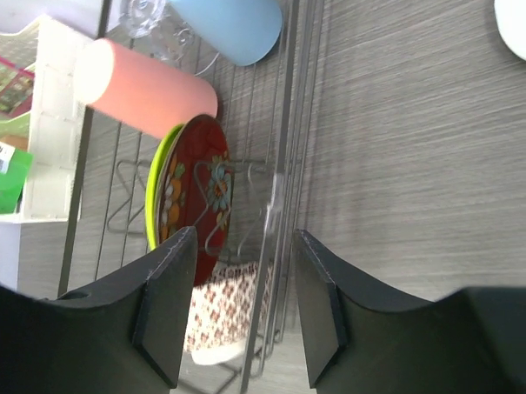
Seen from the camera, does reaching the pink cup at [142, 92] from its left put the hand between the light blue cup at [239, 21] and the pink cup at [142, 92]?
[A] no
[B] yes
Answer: [A] no
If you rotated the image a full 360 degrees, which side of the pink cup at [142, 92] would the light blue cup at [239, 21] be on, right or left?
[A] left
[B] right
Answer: [B] right
